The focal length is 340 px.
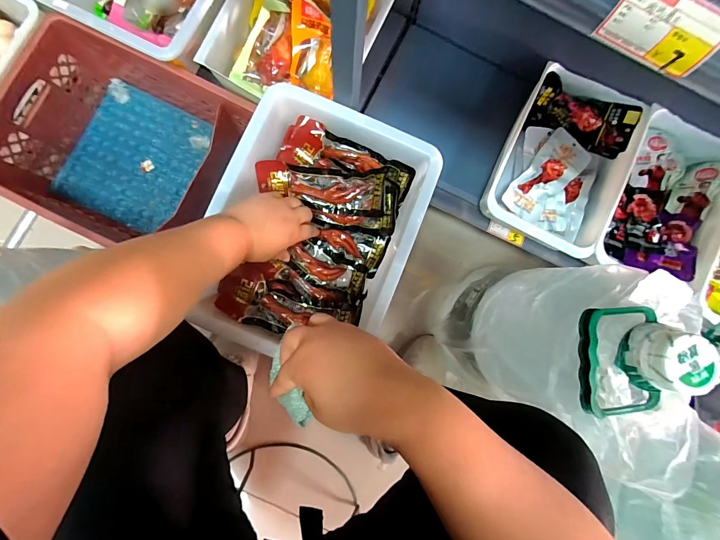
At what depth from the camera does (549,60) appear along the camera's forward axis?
0.65 m

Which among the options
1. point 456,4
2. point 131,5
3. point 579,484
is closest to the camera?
point 579,484

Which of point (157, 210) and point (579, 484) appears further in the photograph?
point (157, 210)

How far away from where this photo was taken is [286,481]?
759 mm

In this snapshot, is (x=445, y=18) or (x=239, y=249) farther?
(x=445, y=18)

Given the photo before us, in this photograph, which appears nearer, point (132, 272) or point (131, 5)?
point (132, 272)

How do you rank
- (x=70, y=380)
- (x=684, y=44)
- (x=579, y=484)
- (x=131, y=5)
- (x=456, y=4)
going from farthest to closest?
(x=456, y=4) > (x=131, y=5) > (x=579, y=484) > (x=684, y=44) > (x=70, y=380)

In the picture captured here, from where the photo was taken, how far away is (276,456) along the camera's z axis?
771 mm

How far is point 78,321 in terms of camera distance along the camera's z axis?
0.685 ft

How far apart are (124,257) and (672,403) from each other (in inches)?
21.10

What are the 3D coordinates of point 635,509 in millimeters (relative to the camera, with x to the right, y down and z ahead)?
(336, 293, 420)

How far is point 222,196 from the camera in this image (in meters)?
0.48

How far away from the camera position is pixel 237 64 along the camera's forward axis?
590 millimetres

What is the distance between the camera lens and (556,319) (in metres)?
0.42

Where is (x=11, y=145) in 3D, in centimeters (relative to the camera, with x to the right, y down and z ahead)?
(-64.4, -23.0, 63.6)

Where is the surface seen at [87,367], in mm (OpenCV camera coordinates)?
(-160, 57, 202)

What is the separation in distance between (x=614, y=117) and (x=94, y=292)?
2.842 feet

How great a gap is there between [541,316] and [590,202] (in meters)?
0.39

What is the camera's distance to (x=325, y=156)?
53.6 cm

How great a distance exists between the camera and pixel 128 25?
615mm

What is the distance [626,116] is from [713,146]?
0.19 metres

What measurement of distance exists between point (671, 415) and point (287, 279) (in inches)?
19.40

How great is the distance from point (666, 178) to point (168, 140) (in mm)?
1061
